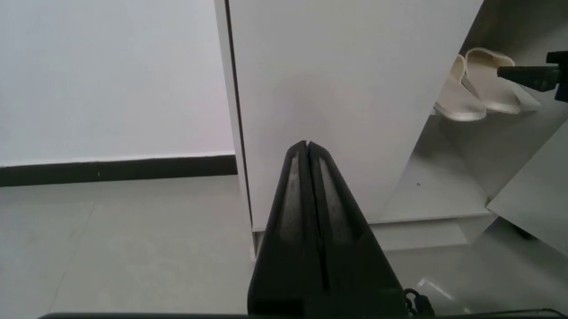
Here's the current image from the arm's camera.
### Can you tell how far the floor at pixel (114, 232) is from the camera? Round it. Reply in plain English.
From the viewpoint of this photo, the floor at pixel (114, 232) is 22 inches away.

### How far is pixel (346, 74) from where the picture was taken? Round it. Reply in plain English.
The distance from the camera to pixel (346, 74) is 11 inches.

### Compute the depth of pixel (130, 264) in camera coordinates. Round it. Reply in plain English.
Along the camera's viewing axis, pixel (130, 264) is 21 inches out.

### Which one is more in the foreground, pixel (403, 146) or pixel (31, 67)? Reply in plain English.
Between pixel (403, 146) and pixel (31, 67), the one that comes first in depth is pixel (403, 146).

### What's the depth of pixel (78, 262) in this frame? Round it. Reply in plain English.
In this image, the depth of pixel (78, 262) is roughly 21 inches.

